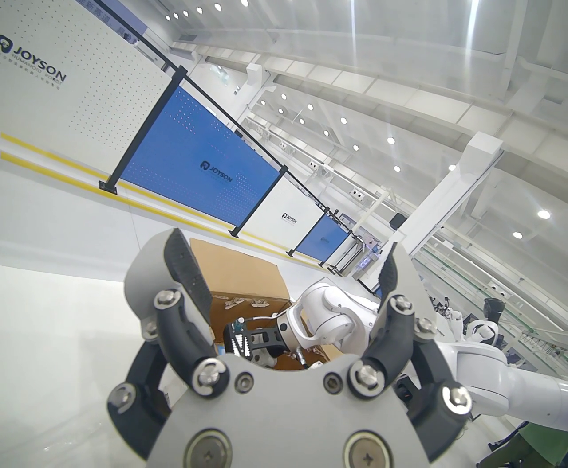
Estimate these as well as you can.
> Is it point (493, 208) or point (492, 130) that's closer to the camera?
point (492, 130)
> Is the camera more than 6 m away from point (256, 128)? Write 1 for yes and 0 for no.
1
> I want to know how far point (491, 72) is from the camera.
4.94 m
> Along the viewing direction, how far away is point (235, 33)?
8.74 m
